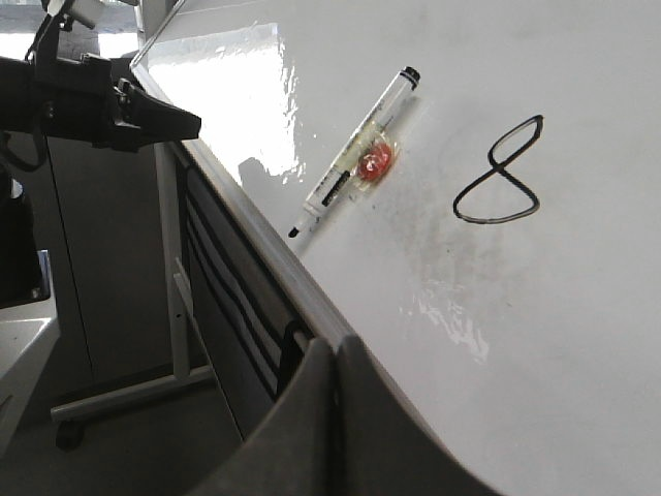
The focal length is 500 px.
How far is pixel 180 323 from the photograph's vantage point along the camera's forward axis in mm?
1192

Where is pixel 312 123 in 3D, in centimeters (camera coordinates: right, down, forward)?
(-1.9, -9.9, 43.8)

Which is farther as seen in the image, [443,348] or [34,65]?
[34,65]

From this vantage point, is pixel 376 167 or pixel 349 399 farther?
pixel 376 167

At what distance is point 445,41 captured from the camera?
14.43 inches

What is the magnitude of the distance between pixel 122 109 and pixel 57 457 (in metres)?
1.122

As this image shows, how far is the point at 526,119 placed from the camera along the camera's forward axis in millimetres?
291

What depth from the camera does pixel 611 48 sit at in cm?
27.7

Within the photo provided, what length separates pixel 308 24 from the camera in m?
0.523

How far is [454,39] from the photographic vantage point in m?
0.360

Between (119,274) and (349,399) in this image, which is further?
(119,274)

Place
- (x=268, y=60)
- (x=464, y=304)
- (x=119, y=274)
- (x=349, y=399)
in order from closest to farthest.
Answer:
(x=349, y=399) → (x=464, y=304) → (x=268, y=60) → (x=119, y=274)

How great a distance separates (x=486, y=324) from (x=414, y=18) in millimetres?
265

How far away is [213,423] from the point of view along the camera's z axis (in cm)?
126.7

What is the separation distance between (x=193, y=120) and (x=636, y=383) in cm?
39.5

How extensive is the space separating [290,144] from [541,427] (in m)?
0.310

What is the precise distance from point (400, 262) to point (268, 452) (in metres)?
0.239

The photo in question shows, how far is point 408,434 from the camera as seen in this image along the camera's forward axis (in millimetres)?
73

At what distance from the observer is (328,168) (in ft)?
1.168

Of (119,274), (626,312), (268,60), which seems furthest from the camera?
(119,274)

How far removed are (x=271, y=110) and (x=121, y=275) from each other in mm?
744

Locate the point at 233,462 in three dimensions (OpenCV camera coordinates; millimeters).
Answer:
(-14, 30, 69)

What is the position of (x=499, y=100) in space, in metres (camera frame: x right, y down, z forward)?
(0.101, -0.083, 0.310)
